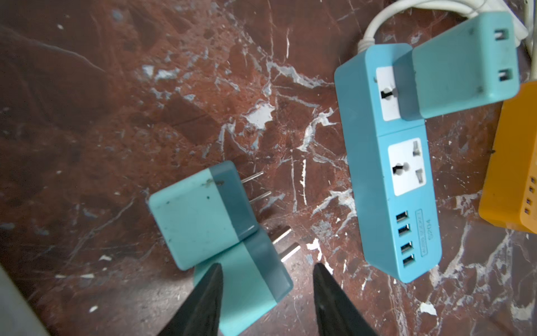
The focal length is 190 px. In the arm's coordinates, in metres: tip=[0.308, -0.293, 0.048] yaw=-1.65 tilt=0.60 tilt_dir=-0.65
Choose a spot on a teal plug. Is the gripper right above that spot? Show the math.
Teal plug: at (202, 211)
Spot straight below the gripper: (261, 264)
Error right in the image ≈ -0.030 m
Error up in the image ≈ 0.030 m
Image right, in the arm's axes = (cos(yaw), sin(yaw)) = (cos(-1.65), sin(-1.65)) = (-0.079, -0.997)
Image up, in the arm's axes = (-sin(yaw), cos(yaw)) = (0.997, -0.079)
Move = error right × image right + error up × image up = -0.030 × (-0.079, -0.997) + 0.030 × (0.997, -0.079) = (0.032, 0.028) m
Target = tip + move = (0.308, -0.293) + (0.032, 0.028) = (0.340, -0.265) m
Distance to move = √(0.032² + 0.028²) = 0.043 m
Lined up (within 0.02 m)? 0.043 ≥ 0.02, so no
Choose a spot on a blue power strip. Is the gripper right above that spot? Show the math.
Blue power strip: at (386, 146)
Spot straight below the gripper: (261, 264)
Error right in the image ≈ 0.089 m
Error up in the image ≈ 0.064 m
Image right, in the arm's axes = (cos(yaw), sin(yaw)) = (cos(-1.65), sin(-1.65)) = (-0.079, -0.997)
Image up, in the arm's axes = (-sin(yaw), cos(yaw)) = (0.997, -0.079)
Move = error right × image right + error up × image up = 0.089 × (-0.079, -0.997) + 0.064 × (0.997, -0.079) = (0.057, -0.094) m
Target = tip + move = (0.308, -0.293) + (0.057, -0.094) = (0.365, -0.387) m
Distance to move = √(0.057² + (-0.094)²) = 0.110 m
Lined up (within 0.02 m)? 0.110 ≥ 0.02, so no
